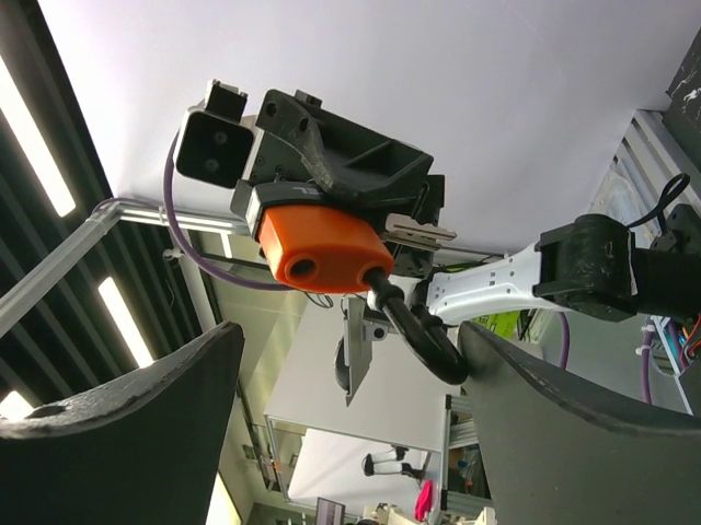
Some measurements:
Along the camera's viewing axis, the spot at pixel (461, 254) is 830mm out.
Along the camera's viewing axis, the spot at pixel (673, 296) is 381mm out.
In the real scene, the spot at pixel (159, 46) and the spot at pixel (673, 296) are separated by 744mm, point to point.
